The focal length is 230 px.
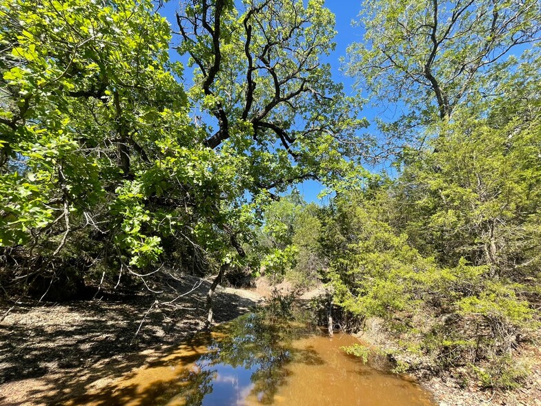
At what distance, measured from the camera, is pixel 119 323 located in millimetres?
8469

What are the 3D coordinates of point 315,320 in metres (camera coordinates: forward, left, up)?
(12.61, -2.44, -6.32)

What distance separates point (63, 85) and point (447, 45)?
50.6 ft

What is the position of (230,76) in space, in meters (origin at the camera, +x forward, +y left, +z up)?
(10.64, 1.81, 5.74)

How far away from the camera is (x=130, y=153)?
22.6 ft

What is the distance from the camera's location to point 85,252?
8289mm

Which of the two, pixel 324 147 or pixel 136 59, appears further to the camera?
pixel 324 147

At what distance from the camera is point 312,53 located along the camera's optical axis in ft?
32.1

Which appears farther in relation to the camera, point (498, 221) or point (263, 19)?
point (263, 19)

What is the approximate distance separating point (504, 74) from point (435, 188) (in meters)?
8.80

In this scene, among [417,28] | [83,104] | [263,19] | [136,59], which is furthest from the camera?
[417,28]

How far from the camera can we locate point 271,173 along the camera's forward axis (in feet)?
28.2

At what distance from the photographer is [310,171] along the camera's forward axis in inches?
358

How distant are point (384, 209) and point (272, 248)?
5.23 meters

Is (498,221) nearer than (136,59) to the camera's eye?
No

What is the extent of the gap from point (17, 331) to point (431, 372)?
38.3 ft

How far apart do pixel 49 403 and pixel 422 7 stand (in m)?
18.2

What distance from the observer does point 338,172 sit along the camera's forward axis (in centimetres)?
894

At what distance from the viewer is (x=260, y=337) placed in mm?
9984

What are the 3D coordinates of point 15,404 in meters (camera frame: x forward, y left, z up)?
(4.28, 4.67, -3.69)

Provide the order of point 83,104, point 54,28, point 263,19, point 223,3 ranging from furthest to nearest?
point 263,19
point 223,3
point 83,104
point 54,28

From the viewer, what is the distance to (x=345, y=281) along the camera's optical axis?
991 centimetres

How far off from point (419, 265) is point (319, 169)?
4541mm
